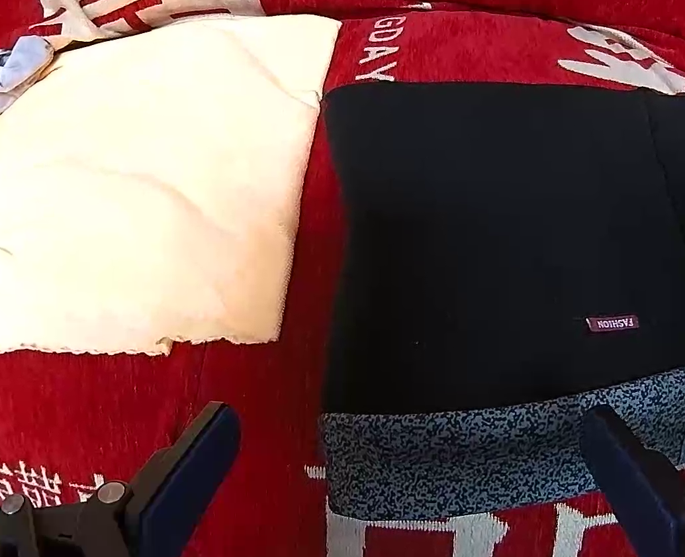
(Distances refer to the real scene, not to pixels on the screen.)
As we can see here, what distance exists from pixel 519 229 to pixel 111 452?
243mm

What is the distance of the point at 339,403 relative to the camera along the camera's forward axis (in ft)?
0.439

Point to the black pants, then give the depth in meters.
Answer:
(537,234), 0.141 meters

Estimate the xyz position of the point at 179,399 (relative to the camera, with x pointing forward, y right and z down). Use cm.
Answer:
(20.5, -9.1, 6.4)

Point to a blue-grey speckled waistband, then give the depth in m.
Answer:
(470, 452), 0.117 m

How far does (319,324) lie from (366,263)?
0.204ft

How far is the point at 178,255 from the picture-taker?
229 mm

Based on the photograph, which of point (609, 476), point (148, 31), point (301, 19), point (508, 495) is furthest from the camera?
point (148, 31)

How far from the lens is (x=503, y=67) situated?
0.283 metres

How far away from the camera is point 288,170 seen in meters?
0.249

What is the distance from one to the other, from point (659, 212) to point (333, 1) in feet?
1.192

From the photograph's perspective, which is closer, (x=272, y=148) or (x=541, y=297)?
(x=541, y=297)

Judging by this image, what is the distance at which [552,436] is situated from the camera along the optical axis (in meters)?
0.112

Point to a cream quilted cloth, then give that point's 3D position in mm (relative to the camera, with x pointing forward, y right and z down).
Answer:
[120,194], at (259, -161, -59)

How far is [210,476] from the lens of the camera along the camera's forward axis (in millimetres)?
91

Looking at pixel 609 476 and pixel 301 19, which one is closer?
pixel 609 476

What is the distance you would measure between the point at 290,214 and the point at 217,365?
0.303ft

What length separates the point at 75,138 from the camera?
11.71 inches

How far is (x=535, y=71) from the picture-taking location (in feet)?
0.912

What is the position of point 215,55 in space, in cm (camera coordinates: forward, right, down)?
(32.4, -12.3, -20.1)
